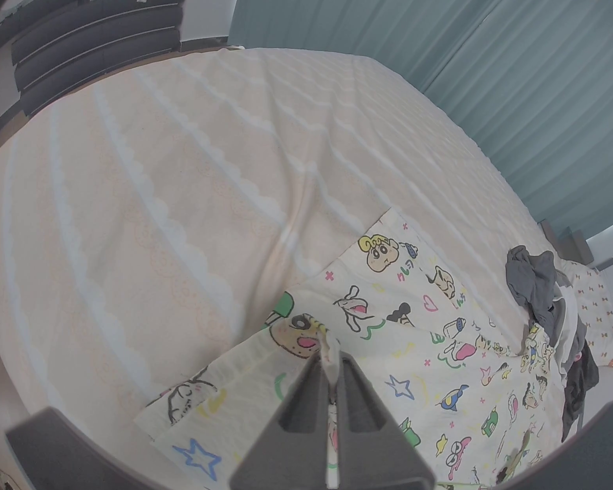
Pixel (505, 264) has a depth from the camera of 32.4 cm.
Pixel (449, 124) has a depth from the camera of 68.9 cm.
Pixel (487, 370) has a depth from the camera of 15.8 cm.
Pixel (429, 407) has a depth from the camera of 13.0 cm.
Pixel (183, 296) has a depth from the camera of 13.1 cm.
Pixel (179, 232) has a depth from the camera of 14.9 cm.
